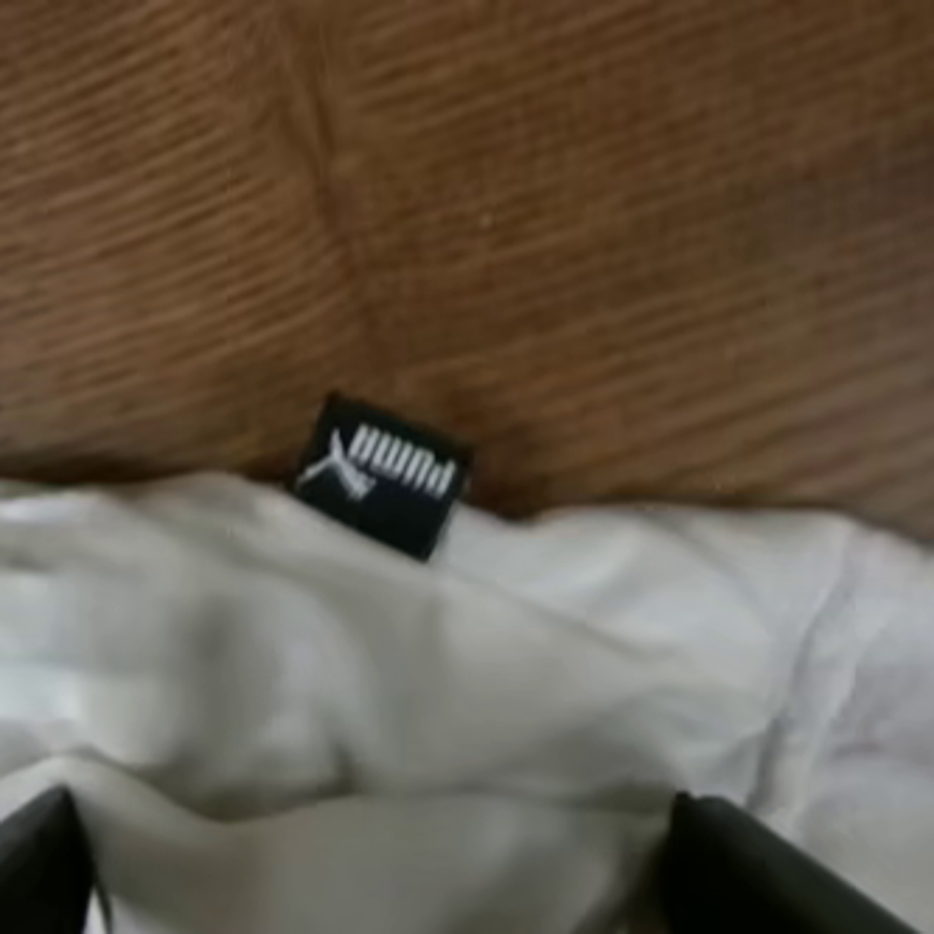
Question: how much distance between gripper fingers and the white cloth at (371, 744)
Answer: roughly 1.0 cm

